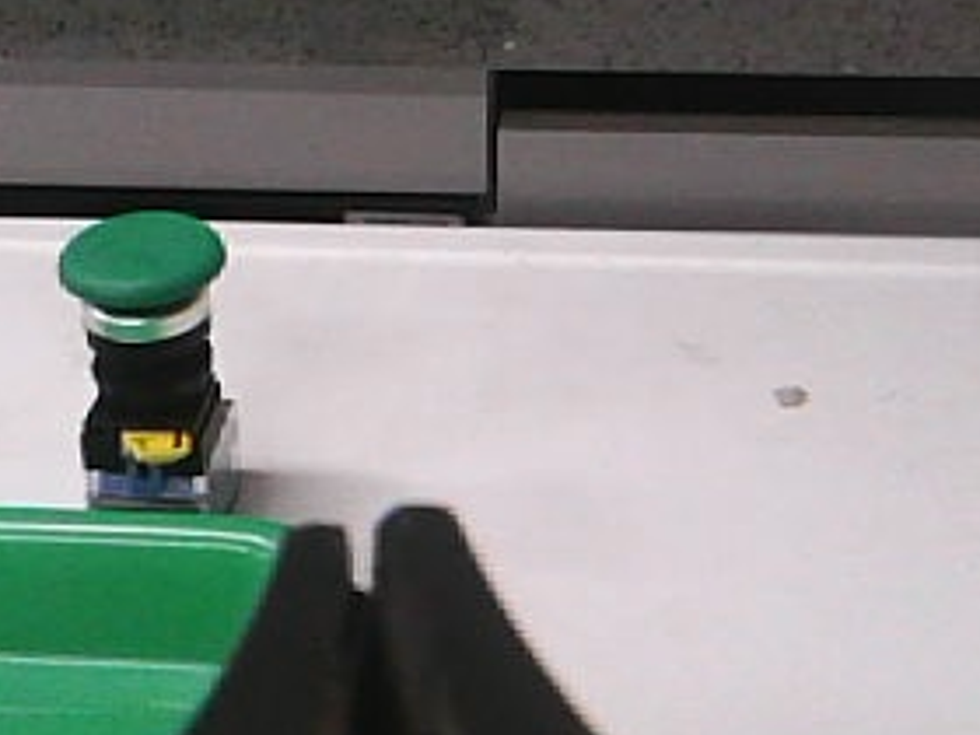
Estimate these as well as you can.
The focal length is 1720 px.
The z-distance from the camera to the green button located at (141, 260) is 386mm.
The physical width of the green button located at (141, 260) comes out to 37mm.
